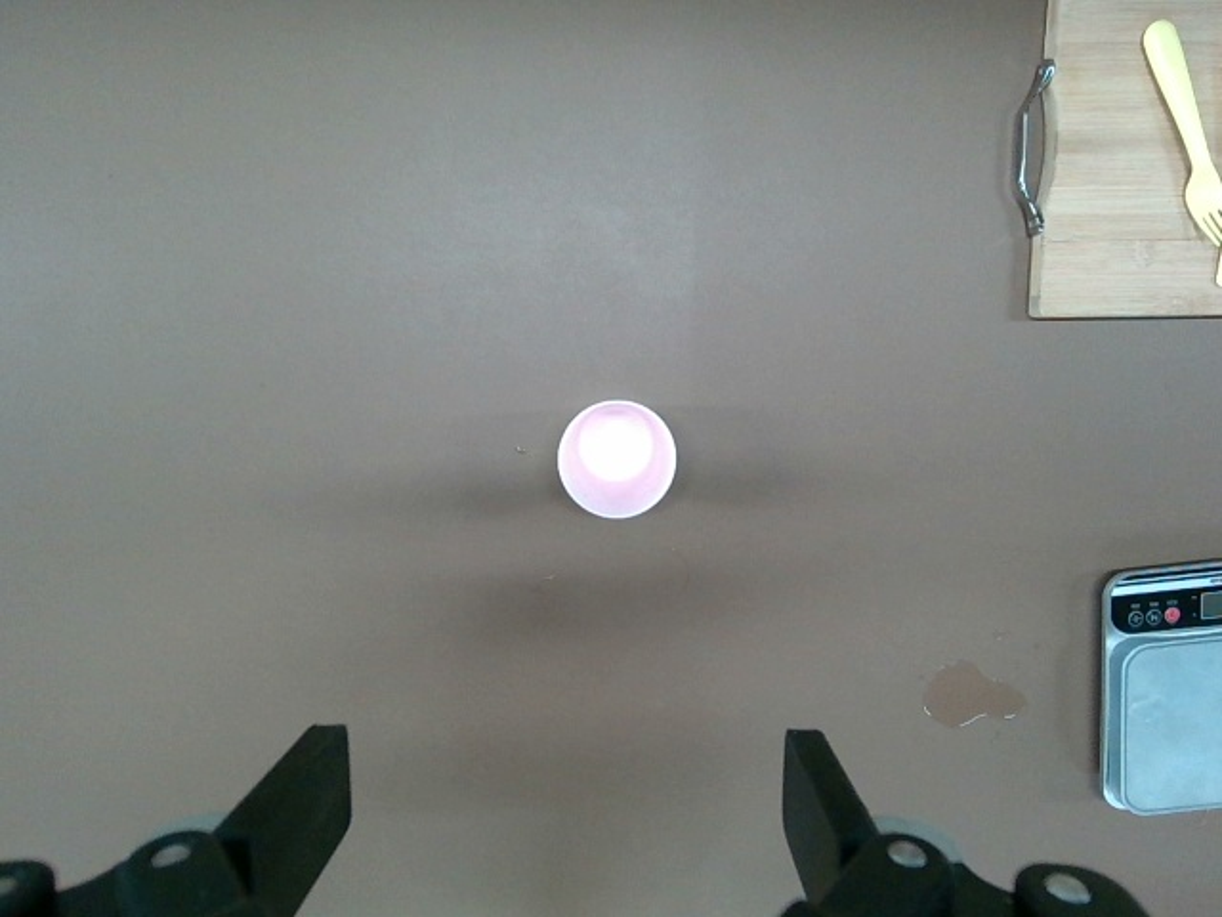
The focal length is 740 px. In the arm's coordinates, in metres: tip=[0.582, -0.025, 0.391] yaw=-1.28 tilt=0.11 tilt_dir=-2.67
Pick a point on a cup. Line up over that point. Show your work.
Cup: at (617, 459)
Spot straight below the gripper: (592, 450)
Gap right in the image ≈ 0.019 m
Gap up in the image ≈ -0.008 m
Image right, in the arm's axes = (cos(yaw), sin(yaw)) = (cos(-1.28), sin(-1.28)) = (0.287, -0.958)
Image up, in the arm's axes = (-sin(yaw), cos(yaw)) = (0.958, 0.287)
Move = gap right × image right + gap up × image up = 0.019 × (0.287, -0.958) + (-0.008) × (0.958, 0.287) = (-0.002, -0.020) m
New position = tip + move = (0.582, -0.025) + (-0.002, -0.020) = (0.580, -0.045) m
Length of the move = √((-0.002)² + (-0.020)²) = 0.02010 m
Lined up before moving (within 0.02 m)? 0.02010 ≥ 0.02, so no
